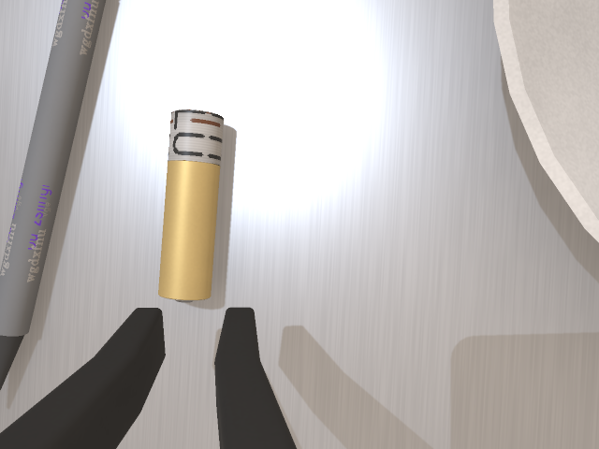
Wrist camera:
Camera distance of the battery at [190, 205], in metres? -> Close to 0.123 metres.
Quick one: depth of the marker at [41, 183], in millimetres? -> The depth is 134 millimetres.
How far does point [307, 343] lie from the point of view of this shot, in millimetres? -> The depth is 132 millimetres.
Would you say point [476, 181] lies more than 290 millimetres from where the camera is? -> nope
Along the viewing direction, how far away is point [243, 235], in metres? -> It's 0.135 metres away.
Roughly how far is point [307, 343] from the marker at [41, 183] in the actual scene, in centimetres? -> approx 8.8 centimetres
